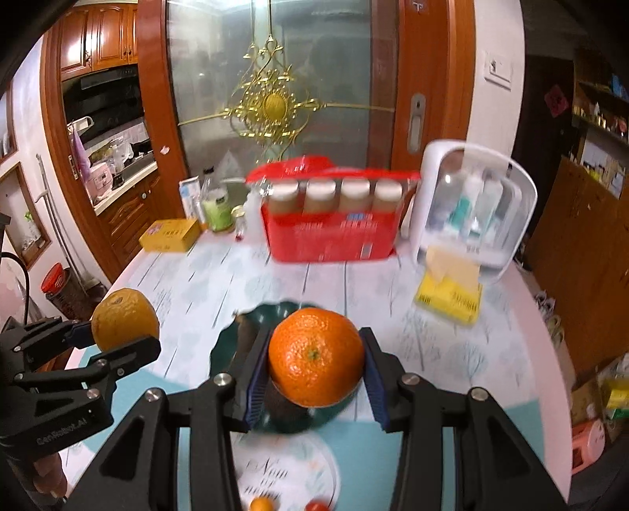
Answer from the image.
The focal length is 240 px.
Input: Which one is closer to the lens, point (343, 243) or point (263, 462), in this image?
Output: point (263, 462)
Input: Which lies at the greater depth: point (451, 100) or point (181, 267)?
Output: point (181, 267)
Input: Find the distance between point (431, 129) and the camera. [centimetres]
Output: 46.8 cm
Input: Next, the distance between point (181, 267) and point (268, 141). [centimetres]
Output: 40.4 cm
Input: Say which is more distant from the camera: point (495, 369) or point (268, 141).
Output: point (268, 141)
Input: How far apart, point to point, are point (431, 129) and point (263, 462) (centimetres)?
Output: 74.9 cm
